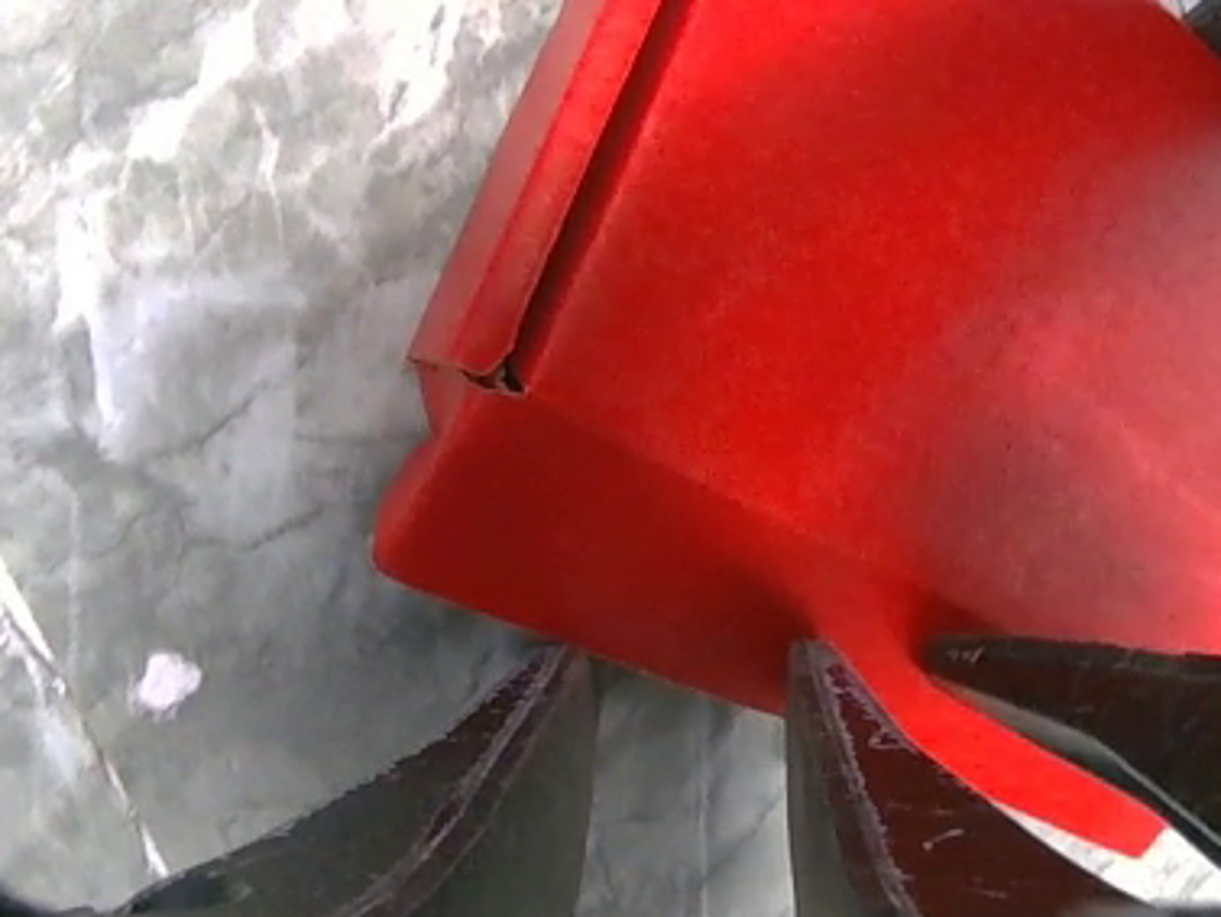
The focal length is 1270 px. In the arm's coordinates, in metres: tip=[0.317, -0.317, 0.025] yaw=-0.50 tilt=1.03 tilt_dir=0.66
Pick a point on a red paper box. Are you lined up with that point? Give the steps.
Red paper box: at (895, 296)
Where the gripper would land if it went straight down: (687, 664)
Gap right in the picture: about 0.017 m
Gap up in the picture: about 0.042 m
Picture right, in the arm's axes = (cos(yaw), sin(yaw)) = (cos(-0.50), sin(-0.50)) = (0.878, -0.479)
Picture up, in the arm's axes = (-sin(yaw), cos(yaw)) = (0.479, 0.878)
Move = gap right * picture right + gap up * picture up = 0.017 * (0.878, -0.479) + 0.042 * (0.479, 0.878) = (0.035, 0.029) m
Goal = tip + move = (0.317, -0.317) + (0.035, 0.029) = (0.352, -0.288) m
Distance to move = sqrt(0.035^2 + 0.029^2) = 0.045 m
Lined up (within 0.02 m)? 0.045 >= 0.02, so no
